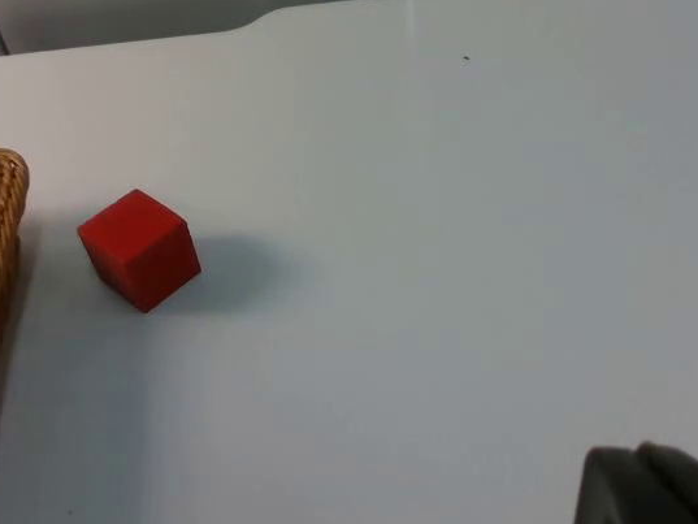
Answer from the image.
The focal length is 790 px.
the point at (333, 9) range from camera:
75.1 centimetres.
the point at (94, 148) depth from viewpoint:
63.4 centimetres.
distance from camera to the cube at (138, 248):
48.4 centimetres.
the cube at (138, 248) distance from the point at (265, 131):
18.9 centimetres.
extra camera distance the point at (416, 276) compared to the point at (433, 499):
10.6 centimetres.
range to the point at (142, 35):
81.0 centimetres.
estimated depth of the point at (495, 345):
47.9 centimetres.
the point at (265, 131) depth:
63.5 centimetres.
